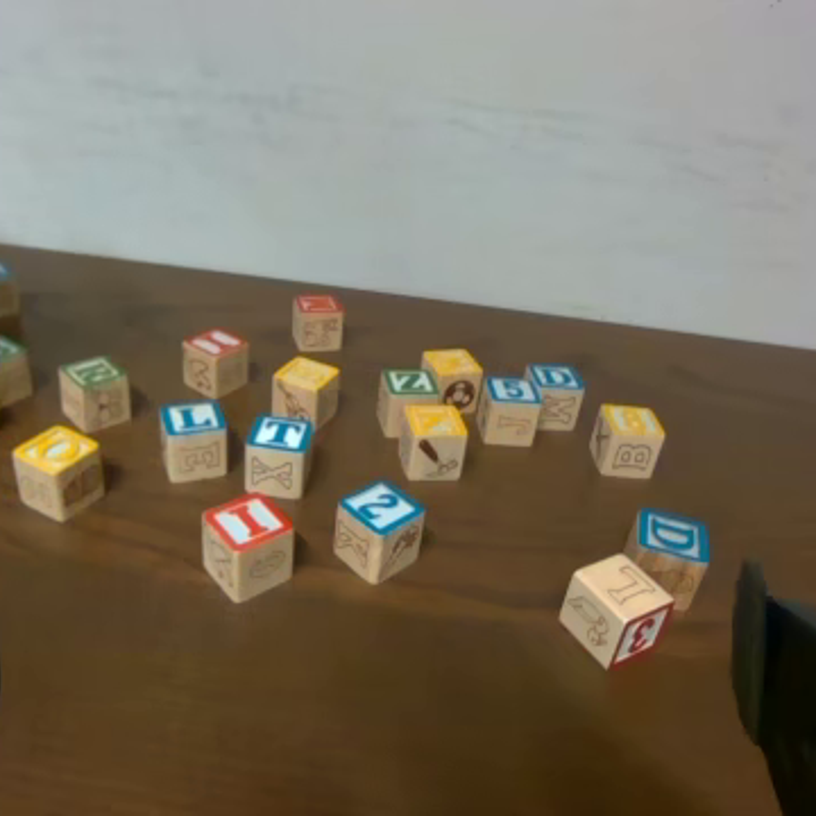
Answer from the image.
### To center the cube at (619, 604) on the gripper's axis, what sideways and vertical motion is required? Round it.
It's 10 centimeters to the right and 13 centimeters down.

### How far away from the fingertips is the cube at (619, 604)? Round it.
About 23 centimeters from the cube at (619, 604).

